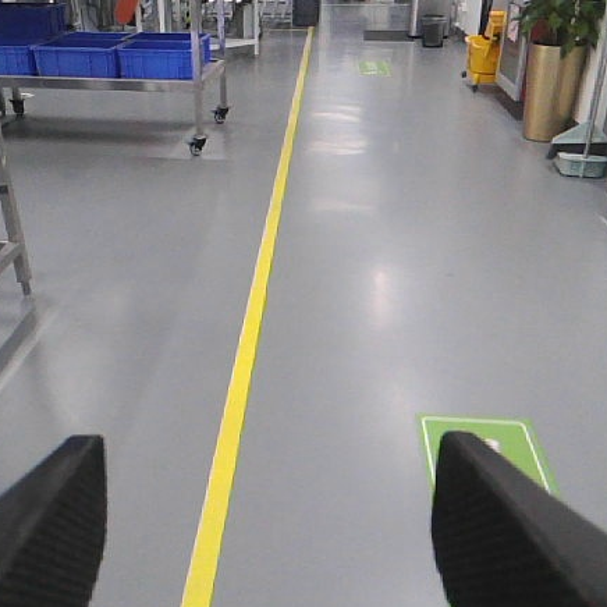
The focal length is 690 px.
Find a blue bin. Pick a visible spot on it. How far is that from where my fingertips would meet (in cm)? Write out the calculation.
Where the fingertips would meet: at (268, 483), depth ≈ 12.0 cm
Blue bin: at (77, 54), depth ≈ 384.2 cm
Forward = object depth - fingertip depth = 384.2 - 12.0 = 372.2 cm
Right of the fingertips ≈ -105.9 cm
Down from the fingertips ≈ -145.6 cm
Distance = √(forward² + right² + down²) = √(372.2² + (-105.9)² + (-145.6)²) = 413.5 cm
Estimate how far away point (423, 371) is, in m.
2.031
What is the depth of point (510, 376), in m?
2.006
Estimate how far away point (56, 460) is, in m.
0.105
